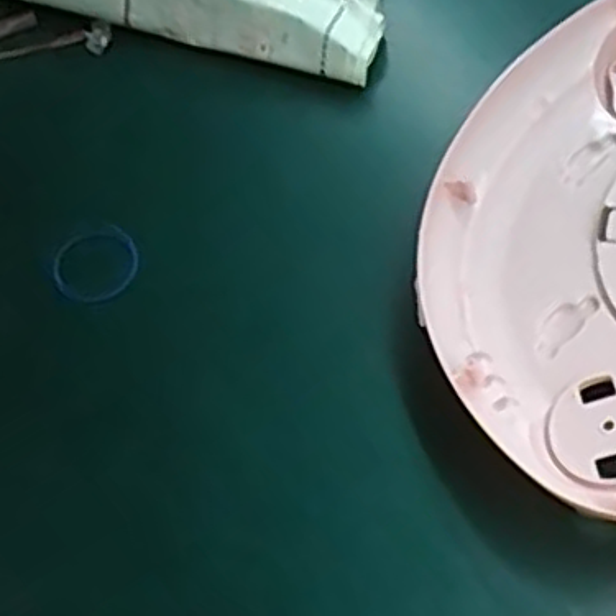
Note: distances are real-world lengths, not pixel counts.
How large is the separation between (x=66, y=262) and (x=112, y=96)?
105 millimetres

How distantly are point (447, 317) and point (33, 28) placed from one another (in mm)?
340

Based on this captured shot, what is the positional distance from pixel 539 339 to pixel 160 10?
305 millimetres

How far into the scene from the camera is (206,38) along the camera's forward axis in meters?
0.568

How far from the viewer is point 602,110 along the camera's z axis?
52.3cm

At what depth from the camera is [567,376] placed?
17.21 inches

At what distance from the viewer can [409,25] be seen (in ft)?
1.980

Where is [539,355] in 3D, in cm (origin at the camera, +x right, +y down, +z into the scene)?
(11.1, 2.3, 44.9)

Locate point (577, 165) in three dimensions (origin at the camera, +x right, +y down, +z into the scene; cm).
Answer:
(14.6, -7.7, 50.9)

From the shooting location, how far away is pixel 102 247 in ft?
1.744

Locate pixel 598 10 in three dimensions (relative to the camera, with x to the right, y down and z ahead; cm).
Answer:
(16.2, -16.5, 52.2)

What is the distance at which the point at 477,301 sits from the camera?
46.3cm

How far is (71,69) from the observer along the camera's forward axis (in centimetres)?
59.1

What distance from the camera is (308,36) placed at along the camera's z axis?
556 mm

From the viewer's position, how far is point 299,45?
22.12 inches

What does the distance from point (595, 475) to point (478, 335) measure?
8.8 centimetres
